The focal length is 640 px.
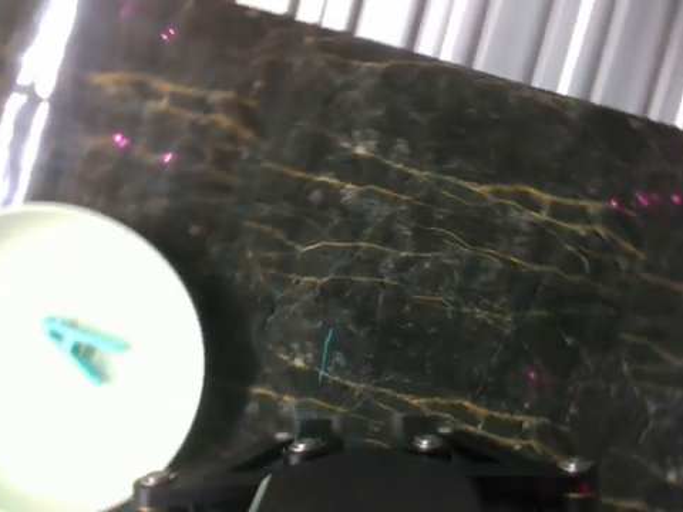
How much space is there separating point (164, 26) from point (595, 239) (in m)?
0.312

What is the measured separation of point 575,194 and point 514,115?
6.5 centimetres

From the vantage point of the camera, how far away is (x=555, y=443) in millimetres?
417

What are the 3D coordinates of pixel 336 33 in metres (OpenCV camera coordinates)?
(-0.003, -0.144, 0.417)

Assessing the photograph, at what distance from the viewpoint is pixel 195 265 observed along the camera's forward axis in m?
0.427

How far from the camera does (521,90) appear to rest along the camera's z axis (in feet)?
1.352

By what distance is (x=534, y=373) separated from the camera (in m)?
0.417

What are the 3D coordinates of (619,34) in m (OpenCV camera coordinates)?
(0.181, -0.144, 0.409)

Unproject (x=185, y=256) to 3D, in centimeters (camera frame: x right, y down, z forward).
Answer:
(-10.1, 0.0, 42.7)

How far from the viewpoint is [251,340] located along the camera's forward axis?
42.7 cm

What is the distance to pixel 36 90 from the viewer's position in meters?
0.428

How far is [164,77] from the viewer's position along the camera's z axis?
0.423m

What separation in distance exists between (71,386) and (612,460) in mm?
356

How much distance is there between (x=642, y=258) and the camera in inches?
16.18

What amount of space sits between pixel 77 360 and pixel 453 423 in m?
0.244

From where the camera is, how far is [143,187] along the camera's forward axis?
42.7 cm

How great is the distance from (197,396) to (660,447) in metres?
0.301

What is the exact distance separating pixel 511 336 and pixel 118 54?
1.029 feet
